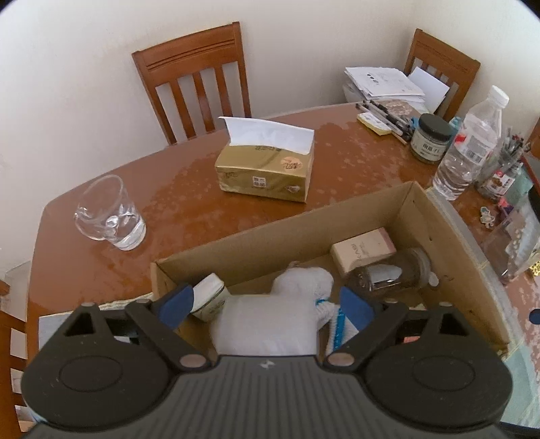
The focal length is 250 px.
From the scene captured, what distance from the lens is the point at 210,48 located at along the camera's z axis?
697mm

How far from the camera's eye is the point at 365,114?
484mm

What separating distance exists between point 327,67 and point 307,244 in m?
1.03

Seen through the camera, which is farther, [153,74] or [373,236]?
[153,74]

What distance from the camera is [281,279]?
0.860ft

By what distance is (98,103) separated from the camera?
0.71 metres

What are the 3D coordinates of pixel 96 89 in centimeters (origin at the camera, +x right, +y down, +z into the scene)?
(-63.2, -50.7, 66.5)

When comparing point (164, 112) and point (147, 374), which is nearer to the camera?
point (147, 374)

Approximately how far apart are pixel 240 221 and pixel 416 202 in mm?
238

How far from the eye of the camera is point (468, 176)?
0.980 ft

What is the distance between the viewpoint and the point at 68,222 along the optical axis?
15.12 inches

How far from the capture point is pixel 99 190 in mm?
301

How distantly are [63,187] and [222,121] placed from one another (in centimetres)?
83.5

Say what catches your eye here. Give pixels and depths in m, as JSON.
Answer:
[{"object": "cardboard box", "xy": [439, 236], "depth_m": 0.228}]

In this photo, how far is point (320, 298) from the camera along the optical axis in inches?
9.87

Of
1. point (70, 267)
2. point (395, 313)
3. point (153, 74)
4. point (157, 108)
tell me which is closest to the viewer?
point (395, 313)

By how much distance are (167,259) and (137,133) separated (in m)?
0.92

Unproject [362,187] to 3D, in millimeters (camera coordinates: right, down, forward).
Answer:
(155, -63, 383)
